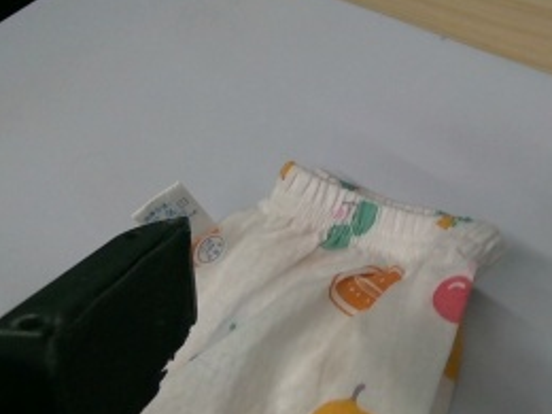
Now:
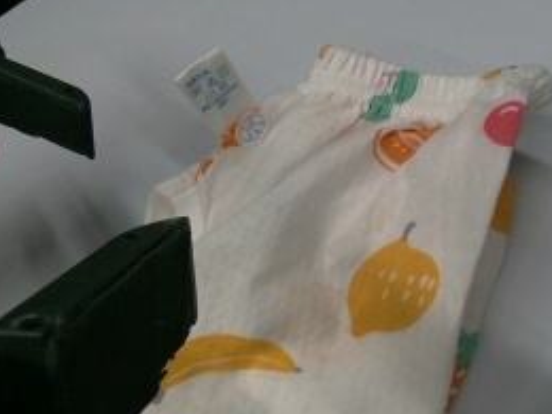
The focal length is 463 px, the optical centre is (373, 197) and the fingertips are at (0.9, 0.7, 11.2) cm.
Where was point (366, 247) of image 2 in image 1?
[318, 396]
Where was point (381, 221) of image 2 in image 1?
[333, 373]
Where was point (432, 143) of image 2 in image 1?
[384, 302]
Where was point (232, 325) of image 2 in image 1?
out of view
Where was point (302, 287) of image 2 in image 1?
out of view
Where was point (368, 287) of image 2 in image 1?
out of view
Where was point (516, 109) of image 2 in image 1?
[464, 285]
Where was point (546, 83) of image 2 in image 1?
[495, 245]
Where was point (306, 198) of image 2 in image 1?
[261, 345]
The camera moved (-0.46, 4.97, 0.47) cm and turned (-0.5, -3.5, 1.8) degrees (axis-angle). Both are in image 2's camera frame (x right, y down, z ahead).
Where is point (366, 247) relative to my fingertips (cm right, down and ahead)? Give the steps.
Same point in image 1: (318, 396)
Lens distortion: small
With the camera's turn undone = (318, 396) rotated by (0.5, 3.5, -1.8) degrees = (353, 391)
Parallax in y = 391 − 247 = 144 px
Pixels from centre = 391 − 197 = 194 px
Depth = (focal length × move down − pixels from centre × move ahead) / parallax = (463 × 4.97 − 194 × 0.47) / 144 = (2301.11 − 91.18) / 144 = 2209.93 / 144 = 15.3 cm
Right of the camera = (x − centre x) × depth / focal length = (366 − 373) × 15.3 / 463 = -0.2 cm
Down from the camera = (y − centre y) × depth / focal length = (247 − 197) × 15.3 / 463 = 1.7 cm
Offset = (right, down, depth) − fingertips = (-0.2, 1.7, 15.3) − (0.9, 0.7, 11.2) = (-1.1, 1.0, 4.1) cm
If I closed now, would that point be between the fingertips? no
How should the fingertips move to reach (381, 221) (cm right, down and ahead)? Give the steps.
Same point in image 1: (333, 373)
Lens distortion: small
With the camera's turn undone = (333, 373) rotated by (0.5, 3.5, -1.8) degrees = (367, 369)
Parallax in y = 369 − 221 = 148 px
Pixels from centre = 369 − 197 = 172 px
Depth = (focal length × move down − pixels from centre × move ahead) / parallax = (463 × 4.97 − 172 × 0.47) / 148 = (2301.11 − 80.84) / 148 = 2220.27 / 148 = 15.0 cm
Right of the camera = (x − centre x) × depth / focal length = (381 − 373) × 15.0 / 463 = 0.3 cm
Down from the camera = (y − centre y) × depth / focal length = (221 − 197) × 15.0 / 463 = 0.8 cm
Offset = (right, down, depth) − fingertips = (0.3, 0.8, 15.0) − (0.9, 0.7, 11.2) = (-0.6, 0.1, 3.8) cm
If I closed now, would that point be between the fingertips? no
